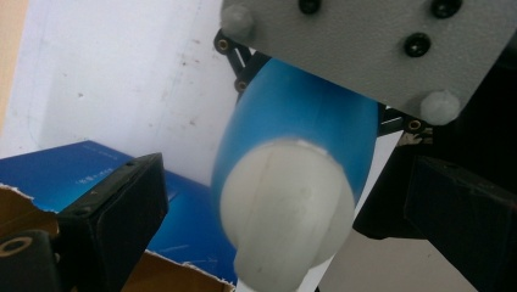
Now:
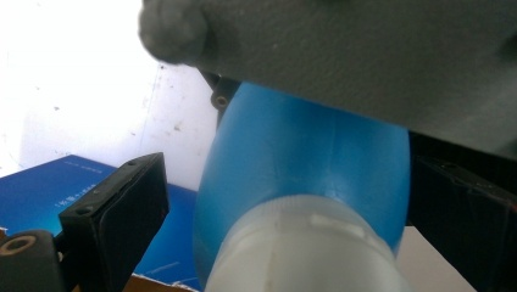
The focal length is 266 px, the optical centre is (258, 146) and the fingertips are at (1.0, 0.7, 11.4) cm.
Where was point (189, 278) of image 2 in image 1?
[198, 259]
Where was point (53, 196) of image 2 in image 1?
[71, 175]
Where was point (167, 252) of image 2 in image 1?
[178, 235]
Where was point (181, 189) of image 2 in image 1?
[192, 182]
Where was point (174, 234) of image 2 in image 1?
[185, 220]
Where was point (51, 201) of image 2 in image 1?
[71, 179]
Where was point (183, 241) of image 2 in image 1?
[193, 227]
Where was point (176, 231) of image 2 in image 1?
[186, 218]
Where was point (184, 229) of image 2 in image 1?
[194, 217]
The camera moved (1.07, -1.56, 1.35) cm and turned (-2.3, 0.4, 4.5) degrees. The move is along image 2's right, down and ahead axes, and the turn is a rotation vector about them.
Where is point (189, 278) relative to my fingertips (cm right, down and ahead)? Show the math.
Match in image 1: (198, 259)
Lens distortion: small
With the camera's turn undone = (198, 259) rotated by (2.3, -0.4, -4.5) degrees = (206, 251)
Parallax in y = 251 - 278 = -27 px
Pixels from centre = 251 - 146 = 105 px
Depth = (focal length * move down - pixels from centre * move ahead) / parallax = (266 * (-1.56) - 105 * 1.35) / (-27) = (-414.96 - 141.75) / (-27) = -556.71 / (-27) = 20.6 cm
Right of the camera = (x - centre x) * depth / focal length = (189 - 258) * 20.6 / 266 = -5.3 cm
Down from the camera = (y - centre y) * depth / focal length = (278 - 146) * 20.6 / 266 = 10.2 cm
From the fingertips = (right, down, depth) - fingertips = (-5.3, 10.2, 20.6) - (1.0, 0.7, 11.4) = (-6.3, 9.5, 9.2) cm
Would closing now pinch that exact spot? no
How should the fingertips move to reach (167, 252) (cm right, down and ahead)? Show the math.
Match in image 1: (178, 235)
Lens distortion: small
With the camera's turn undone = (178, 235) rotated by (2.3, -0.4, -4.5) degrees = (184, 229)
Parallax in y = 229 - 252 = -23 px
Pixels from centre = 229 - 146 = 83 px
Depth = (focal length * move down - pixels from centre * move ahead) / parallax = (266 * (-1.56) - 83 * 1.35) / (-23) = (-414.96 - 112.05) / (-23) = -527.01 / (-23) = 22.9 cm
Right of the camera = (x - centre x) * depth / focal length = (167 - 258) * 22.9 / 266 = -7.8 cm
Down from the camera = (y - centre y) * depth / focal length = (252 - 146) * 22.9 / 266 = 9.1 cm
From the fingertips = (right, down, depth) - fingertips = (-7.8, 9.1, 22.9) - (1.0, 0.7, 11.4) = (-8.8, 8.4, 11.5) cm
Would closing now pinch that exact spot? no
